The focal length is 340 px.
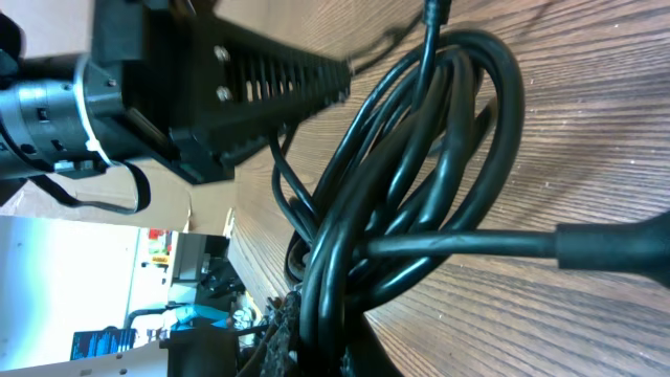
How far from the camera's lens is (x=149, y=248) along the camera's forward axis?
136.68 inches

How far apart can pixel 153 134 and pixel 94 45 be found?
0.038 metres

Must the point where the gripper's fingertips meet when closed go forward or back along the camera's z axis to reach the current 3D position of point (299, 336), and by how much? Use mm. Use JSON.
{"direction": "back", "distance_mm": 25}

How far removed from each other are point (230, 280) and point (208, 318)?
411 mm

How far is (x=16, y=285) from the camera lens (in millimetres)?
3141

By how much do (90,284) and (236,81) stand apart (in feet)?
13.518

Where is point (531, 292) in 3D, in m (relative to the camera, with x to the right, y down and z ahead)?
(0.121, 0.064, 0.205)

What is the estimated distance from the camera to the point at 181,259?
3.471 m

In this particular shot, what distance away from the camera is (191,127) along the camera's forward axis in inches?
5.67

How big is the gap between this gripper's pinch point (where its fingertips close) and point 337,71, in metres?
0.119

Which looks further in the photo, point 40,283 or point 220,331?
point 40,283

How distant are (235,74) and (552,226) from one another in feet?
0.642

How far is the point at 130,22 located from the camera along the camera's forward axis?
13.1 cm

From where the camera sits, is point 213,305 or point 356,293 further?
point 213,305

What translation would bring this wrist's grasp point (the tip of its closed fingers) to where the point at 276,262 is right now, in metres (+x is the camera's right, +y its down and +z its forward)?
(-0.094, 0.094, 0.485)

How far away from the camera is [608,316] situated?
170 mm

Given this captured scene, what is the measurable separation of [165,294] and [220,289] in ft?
1.999

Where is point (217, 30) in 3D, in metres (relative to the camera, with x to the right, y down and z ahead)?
(-0.054, -0.073, 0.157)

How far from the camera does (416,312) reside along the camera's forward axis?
0.931 ft

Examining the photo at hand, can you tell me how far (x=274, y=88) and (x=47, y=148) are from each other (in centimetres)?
10.7

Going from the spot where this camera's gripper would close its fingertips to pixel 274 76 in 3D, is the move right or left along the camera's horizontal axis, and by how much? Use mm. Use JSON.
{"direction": "left", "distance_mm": 28}

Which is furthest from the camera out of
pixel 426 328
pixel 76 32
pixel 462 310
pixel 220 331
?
pixel 76 32

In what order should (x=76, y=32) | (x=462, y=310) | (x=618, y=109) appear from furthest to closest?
1. (x=76, y=32)
2. (x=462, y=310)
3. (x=618, y=109)

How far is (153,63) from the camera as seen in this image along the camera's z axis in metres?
0.137

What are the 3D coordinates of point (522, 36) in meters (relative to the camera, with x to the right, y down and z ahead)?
(0.131, -0.104, 0.232)

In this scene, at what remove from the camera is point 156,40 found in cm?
14.2

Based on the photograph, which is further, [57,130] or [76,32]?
[76,32]
